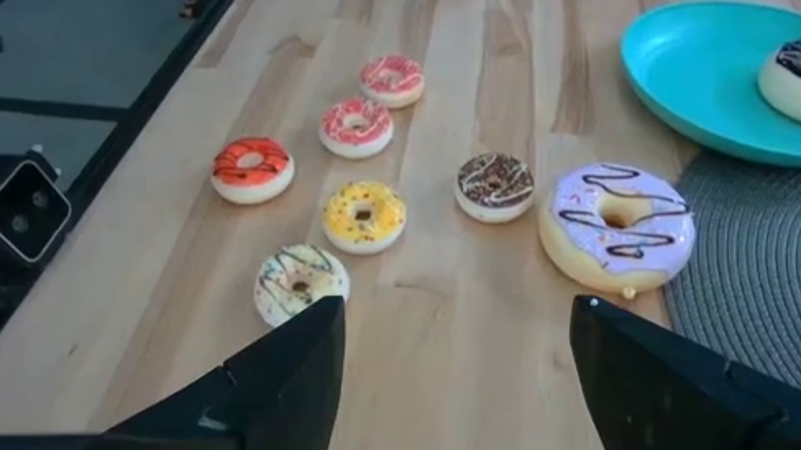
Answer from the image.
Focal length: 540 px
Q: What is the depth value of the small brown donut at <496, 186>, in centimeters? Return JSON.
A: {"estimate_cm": 31.7}
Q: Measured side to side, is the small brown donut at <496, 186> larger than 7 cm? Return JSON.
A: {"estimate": false}
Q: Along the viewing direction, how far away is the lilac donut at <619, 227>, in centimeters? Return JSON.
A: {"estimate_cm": 30.5}
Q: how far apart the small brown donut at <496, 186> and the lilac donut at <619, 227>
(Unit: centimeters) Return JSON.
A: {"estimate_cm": 7.4}
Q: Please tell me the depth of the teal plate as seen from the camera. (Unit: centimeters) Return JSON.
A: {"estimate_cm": 40.0}
